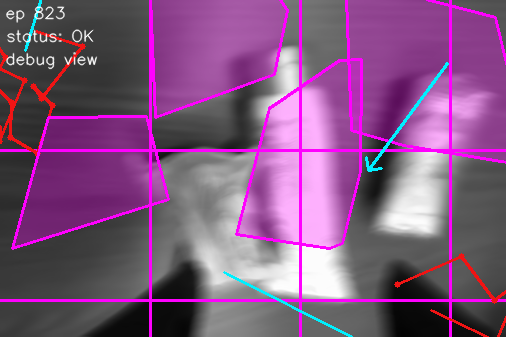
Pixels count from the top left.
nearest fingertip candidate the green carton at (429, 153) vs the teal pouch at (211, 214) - the teal pouch
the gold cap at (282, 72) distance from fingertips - 12.4cm
